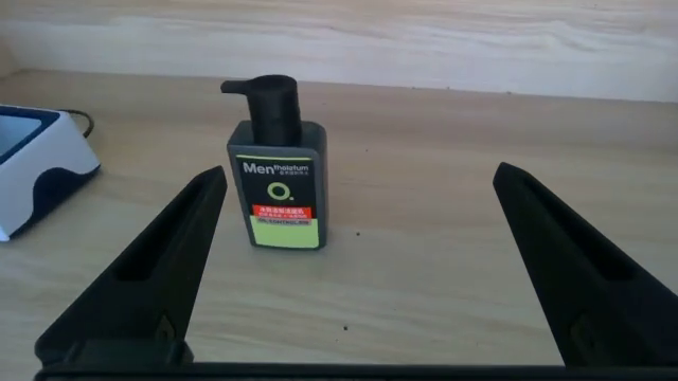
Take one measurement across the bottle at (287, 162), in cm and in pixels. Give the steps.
Actual size ≈ 6.1 cm
Edge pixels: (232, 168), (325, 158)
Size in pixels = √((325 - 232)² + (168 - 158)²) = 94 px
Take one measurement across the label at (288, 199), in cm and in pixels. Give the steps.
Actual size ≈ 4.9 cm
Edge pixels: (246, 203), (315, 198)
Size in pixels = √((315 - 246)² + (203 - 198)²) = 69 px
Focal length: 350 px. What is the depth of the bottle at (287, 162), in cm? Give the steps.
Depth = focal length × actual size / size in pixels = 350 × 6.1 / 94 = 22.7 cm
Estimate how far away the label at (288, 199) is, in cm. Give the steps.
Depth = focal length × actual size / size in pixels = 350 × 4.9 / 69 = 24.9 cm
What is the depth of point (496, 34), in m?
0.427
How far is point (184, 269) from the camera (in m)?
0.086
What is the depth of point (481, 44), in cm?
43.7
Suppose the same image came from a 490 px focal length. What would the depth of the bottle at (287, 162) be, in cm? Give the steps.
Depth = focal length × actual size / size in pixels = 490 × 6.1 / 94 = 31.8 cm
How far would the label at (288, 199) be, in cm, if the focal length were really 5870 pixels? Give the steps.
Depth = focal length × actual size / size in pixels = 5870 × 4.9 / 69 = 416.9 cm
